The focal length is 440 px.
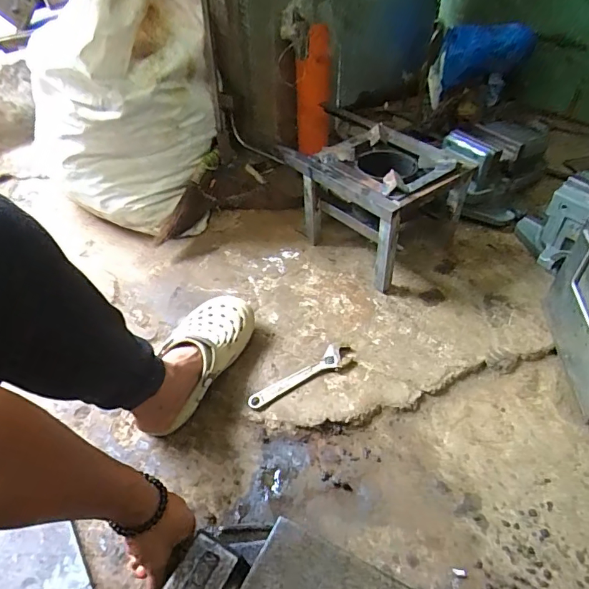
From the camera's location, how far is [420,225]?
0.97m

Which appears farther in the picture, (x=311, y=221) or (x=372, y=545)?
(x=311, y=221)

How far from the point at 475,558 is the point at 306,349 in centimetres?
39.3

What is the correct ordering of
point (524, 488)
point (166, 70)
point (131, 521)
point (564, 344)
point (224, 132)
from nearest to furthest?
point (131, 521) < point (524, 488) < point (564, 344) < point (166, 70) < point (224, 132)

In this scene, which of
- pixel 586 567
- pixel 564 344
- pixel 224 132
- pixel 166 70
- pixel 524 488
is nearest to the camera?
pixel 586 567

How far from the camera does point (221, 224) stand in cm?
108.0

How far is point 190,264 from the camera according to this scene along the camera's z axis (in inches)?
39.32

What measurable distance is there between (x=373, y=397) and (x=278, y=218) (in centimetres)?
54.2

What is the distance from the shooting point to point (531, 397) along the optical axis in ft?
2.40

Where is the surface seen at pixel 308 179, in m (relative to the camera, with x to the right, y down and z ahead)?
(0.028, -0.229, 0.878)

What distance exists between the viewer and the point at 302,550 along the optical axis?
1.537 feet

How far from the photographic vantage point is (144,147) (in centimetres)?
94.3

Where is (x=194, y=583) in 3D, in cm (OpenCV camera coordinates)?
(-10.1, 29.2, 44.7)

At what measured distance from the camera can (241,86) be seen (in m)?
1.07

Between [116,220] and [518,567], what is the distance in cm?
103.6

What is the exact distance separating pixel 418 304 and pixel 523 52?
0.95 metres

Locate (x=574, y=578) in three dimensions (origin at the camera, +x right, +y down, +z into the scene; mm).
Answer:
(348, 352, 547)

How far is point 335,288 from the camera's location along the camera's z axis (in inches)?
35.59

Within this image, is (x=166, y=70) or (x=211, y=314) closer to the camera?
(x=211, y=314)

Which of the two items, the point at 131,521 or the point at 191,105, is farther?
the point at 191,105

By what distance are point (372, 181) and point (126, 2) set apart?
651 mm

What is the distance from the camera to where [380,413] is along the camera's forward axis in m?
0.70

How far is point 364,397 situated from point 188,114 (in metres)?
0.69
